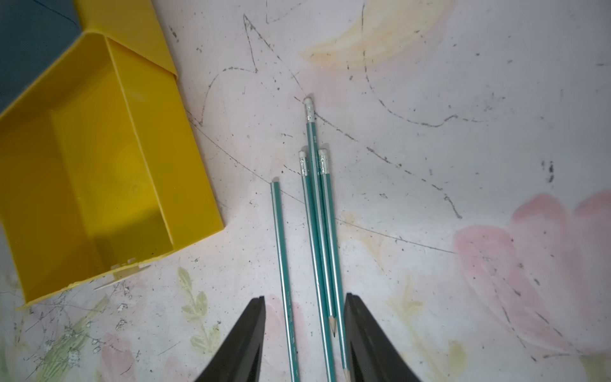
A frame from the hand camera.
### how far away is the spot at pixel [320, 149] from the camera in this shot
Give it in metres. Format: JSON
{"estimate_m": 0.175}

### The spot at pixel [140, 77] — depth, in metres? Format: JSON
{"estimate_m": 0.166}

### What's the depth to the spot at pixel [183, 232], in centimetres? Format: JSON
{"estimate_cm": 15.7}

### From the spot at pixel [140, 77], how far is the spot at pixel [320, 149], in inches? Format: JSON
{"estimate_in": 5.9}

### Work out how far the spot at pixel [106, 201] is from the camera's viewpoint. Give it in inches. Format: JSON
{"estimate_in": 9.5}

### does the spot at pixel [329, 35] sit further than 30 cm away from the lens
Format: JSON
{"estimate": false}

